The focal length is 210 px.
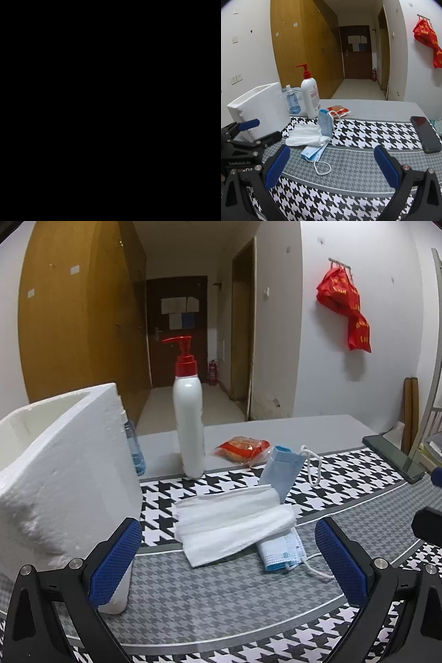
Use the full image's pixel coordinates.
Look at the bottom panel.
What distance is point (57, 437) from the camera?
9.1 cm

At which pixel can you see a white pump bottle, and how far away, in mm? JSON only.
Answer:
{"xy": [189, 421], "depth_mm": 260}

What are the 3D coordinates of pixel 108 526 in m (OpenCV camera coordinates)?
(-0.091, 0.066, 0.141)

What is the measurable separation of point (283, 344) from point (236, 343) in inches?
50.84

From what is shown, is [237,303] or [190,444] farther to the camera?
[237,303]

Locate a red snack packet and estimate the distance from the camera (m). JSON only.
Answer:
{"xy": [242, 449], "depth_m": 0.335}

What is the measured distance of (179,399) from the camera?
0.248 metres

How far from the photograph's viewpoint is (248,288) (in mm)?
2046

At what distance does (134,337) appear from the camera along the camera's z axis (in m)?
2.204

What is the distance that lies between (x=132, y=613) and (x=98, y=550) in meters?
0.130

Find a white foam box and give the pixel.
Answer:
[43,479]

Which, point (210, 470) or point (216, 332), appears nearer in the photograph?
point (210, 470)

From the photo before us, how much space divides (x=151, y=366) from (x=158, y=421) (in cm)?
162.1

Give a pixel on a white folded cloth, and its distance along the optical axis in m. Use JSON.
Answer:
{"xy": [233, 527], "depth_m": 0.198}

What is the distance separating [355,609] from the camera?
0.119m

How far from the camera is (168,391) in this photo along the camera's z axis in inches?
131.07

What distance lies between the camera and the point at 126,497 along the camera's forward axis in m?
0.198

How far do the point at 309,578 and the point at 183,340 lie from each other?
300mm

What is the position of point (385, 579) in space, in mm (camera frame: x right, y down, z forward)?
(61, 49, 46)

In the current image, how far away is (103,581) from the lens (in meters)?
0.058

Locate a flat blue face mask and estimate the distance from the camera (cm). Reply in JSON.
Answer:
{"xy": [280, 551], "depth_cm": 17.5}
